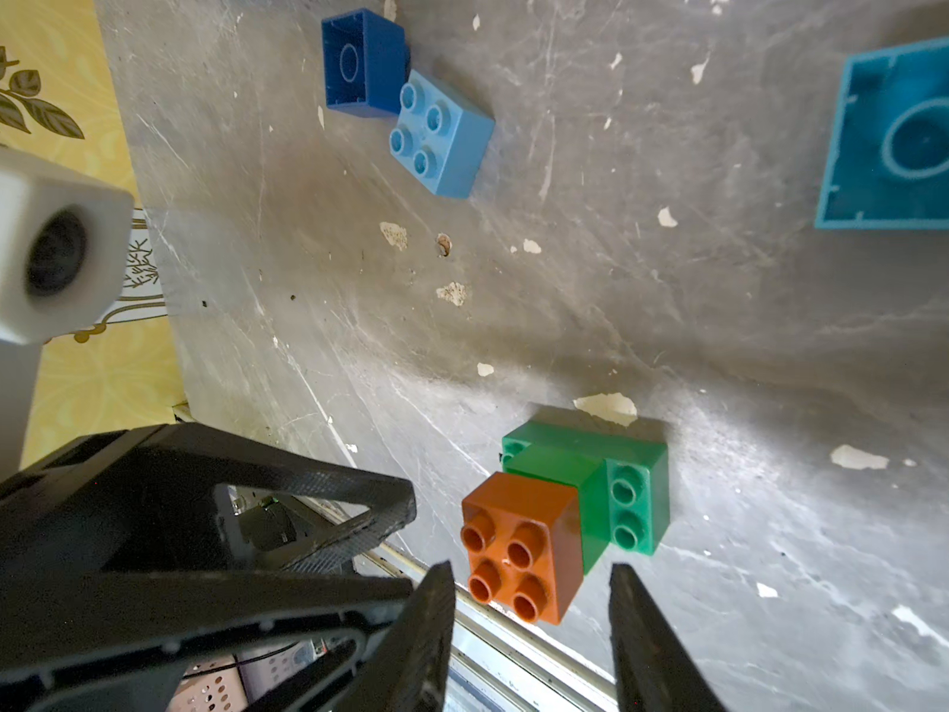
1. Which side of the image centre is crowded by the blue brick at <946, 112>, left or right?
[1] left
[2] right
2
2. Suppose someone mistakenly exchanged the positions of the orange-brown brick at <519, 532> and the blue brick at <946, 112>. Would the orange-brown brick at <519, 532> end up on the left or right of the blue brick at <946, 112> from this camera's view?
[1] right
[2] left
1
